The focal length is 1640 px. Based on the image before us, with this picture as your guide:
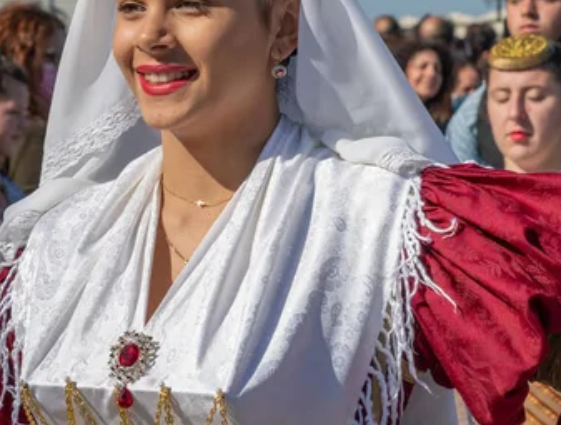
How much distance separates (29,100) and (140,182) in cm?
340

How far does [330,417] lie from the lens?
239 centimetres

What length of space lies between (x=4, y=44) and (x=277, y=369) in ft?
14.1

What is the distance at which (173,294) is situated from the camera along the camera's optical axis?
251 cm

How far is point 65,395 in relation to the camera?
2501mm

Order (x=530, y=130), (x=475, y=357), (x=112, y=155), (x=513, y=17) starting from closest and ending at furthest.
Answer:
(x=475, y=357)
(x=112, y=155)
(x=530, y=130)
(x=513, y=17)

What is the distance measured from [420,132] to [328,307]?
36 centimetres

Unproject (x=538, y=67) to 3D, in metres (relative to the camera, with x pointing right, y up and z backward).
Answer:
(0.70, 0.39, -4.42)

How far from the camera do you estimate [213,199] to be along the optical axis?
8.68 ft

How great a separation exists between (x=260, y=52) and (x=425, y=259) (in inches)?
16.7

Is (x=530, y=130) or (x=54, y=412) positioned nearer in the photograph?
(x=54, y=412)

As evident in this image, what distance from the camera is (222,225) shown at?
2.55 meters

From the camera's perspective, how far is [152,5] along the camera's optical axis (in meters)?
2.52

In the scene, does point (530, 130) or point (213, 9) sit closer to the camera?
point (213, 9)

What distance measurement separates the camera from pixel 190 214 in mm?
2659

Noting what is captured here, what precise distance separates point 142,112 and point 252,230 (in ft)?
0.87

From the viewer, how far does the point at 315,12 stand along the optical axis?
2561mm

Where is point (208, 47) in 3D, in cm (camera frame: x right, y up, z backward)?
(-11, 25, -250)

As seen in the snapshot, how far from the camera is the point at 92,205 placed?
2721 mm

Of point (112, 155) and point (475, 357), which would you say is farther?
point (112, 155)

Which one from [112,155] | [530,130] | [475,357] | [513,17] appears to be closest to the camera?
[475,357]

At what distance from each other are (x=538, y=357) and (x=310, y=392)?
1.09ft

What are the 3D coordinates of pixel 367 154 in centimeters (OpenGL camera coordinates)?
(13, 9, -255)
